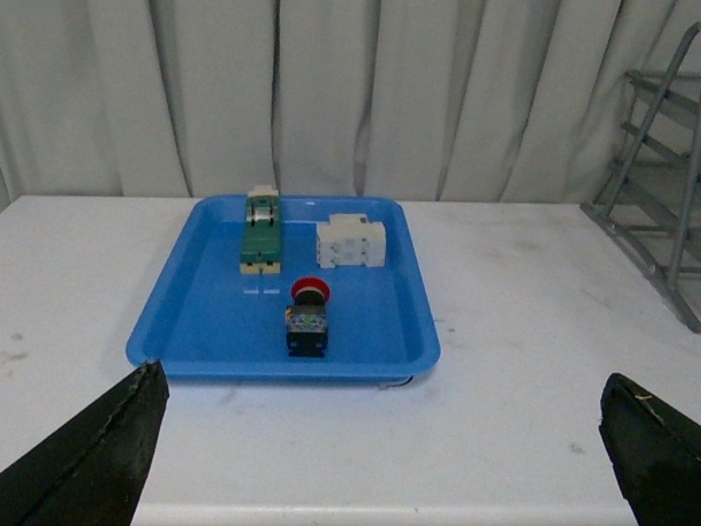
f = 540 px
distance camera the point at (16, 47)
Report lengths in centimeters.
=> Its depth is about 61.7 centimeters.
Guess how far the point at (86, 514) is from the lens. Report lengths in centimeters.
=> The point at (86, 514) sits about 7.4 centimeters away.
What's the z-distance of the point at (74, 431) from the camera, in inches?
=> It's about 3.0 inches away.
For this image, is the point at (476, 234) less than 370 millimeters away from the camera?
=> No.
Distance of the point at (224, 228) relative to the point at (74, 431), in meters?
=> About 0.628 meters.
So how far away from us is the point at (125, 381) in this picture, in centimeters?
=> Around 8.9 centimeters.
